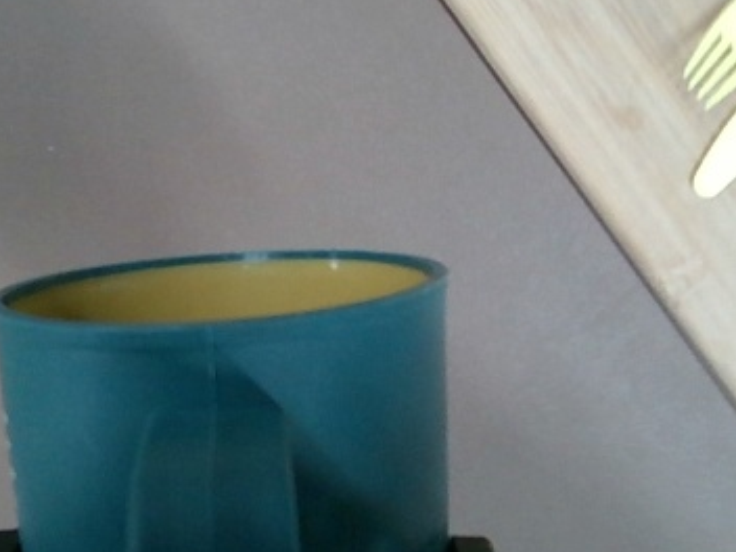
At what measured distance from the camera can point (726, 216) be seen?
0.33m

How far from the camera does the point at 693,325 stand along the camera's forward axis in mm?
341

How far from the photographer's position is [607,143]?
1.052ft

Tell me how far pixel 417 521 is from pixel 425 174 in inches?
8.64

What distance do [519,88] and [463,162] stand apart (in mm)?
37

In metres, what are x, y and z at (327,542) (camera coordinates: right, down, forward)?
(-0.006, 0.039, 0.119)

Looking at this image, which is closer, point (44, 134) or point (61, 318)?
point (61, 318)

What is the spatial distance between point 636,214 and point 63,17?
0.782 ft

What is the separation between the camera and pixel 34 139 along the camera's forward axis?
1.050 feet

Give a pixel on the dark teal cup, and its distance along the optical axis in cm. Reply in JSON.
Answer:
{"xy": [222, 467], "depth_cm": 10.2}

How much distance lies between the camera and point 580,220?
0.34 meters

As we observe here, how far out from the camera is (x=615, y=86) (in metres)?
0.32

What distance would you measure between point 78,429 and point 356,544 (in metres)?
0.04

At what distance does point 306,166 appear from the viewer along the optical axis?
331mm

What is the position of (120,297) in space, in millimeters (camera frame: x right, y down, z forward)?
(-51, 5, 163)

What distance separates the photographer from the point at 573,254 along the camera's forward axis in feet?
1.14

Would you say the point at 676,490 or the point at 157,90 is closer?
the point at 157,90

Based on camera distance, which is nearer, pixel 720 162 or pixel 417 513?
pixel 417 513
